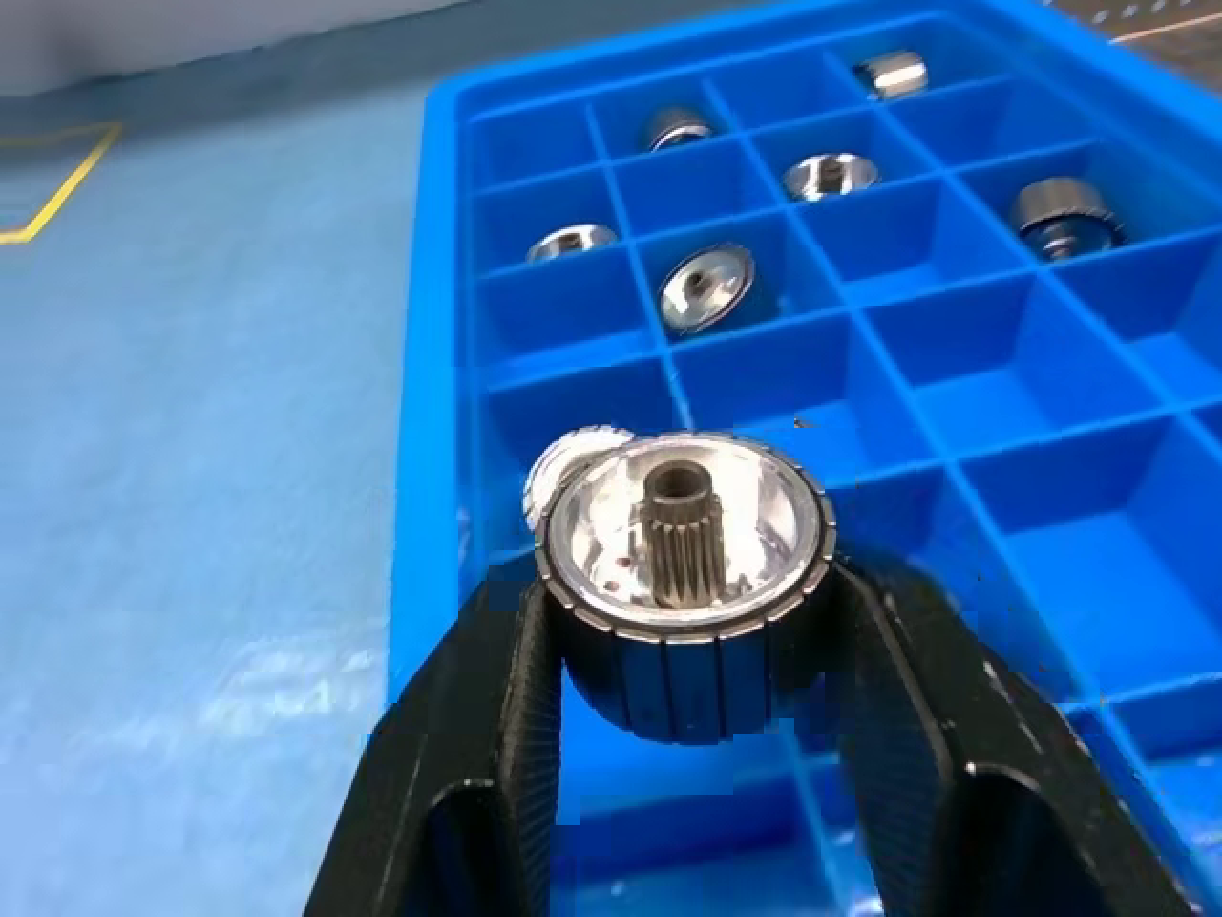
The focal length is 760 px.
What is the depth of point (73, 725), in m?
0.196
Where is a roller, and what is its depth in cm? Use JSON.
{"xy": [686, 575], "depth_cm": 8.8}
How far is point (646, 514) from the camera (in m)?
0.091
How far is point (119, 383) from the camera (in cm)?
29.4
